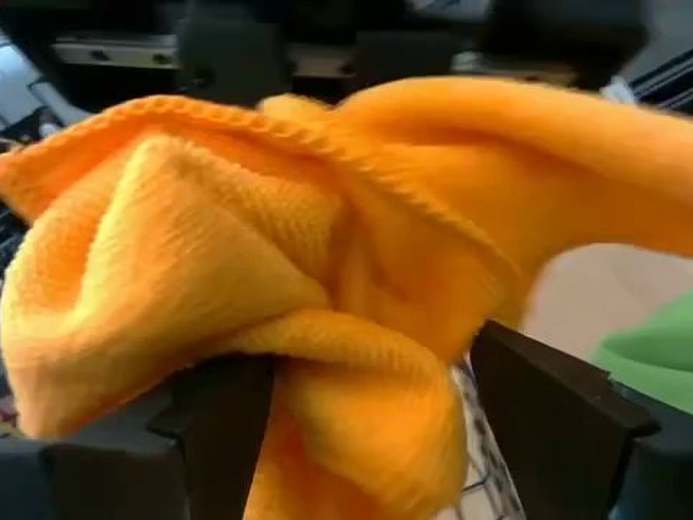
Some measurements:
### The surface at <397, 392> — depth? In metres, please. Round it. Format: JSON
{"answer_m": 0.09}

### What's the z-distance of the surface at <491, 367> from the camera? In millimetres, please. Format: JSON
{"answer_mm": 96}

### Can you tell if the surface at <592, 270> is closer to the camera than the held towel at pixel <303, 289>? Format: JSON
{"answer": false}

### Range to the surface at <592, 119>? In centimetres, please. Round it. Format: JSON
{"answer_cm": 9}

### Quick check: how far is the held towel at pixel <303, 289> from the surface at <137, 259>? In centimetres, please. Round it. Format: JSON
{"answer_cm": 3}

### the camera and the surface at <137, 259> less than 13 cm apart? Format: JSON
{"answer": true}

